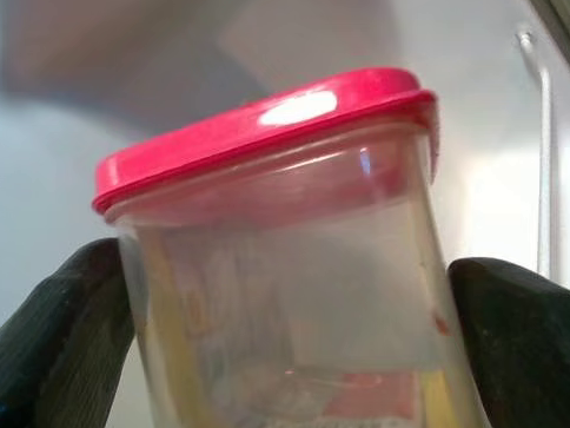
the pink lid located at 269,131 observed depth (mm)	73
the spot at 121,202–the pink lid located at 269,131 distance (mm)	27
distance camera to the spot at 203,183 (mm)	77
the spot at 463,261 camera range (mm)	94
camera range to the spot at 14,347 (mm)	60
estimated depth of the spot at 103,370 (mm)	78
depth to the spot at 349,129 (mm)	72
